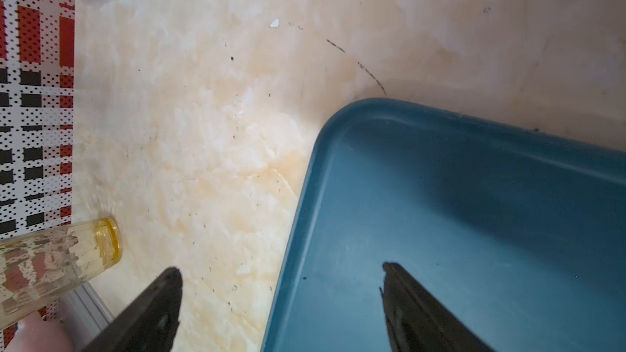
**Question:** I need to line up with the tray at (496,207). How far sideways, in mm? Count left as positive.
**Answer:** -98

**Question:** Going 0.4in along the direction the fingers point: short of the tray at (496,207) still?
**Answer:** yes

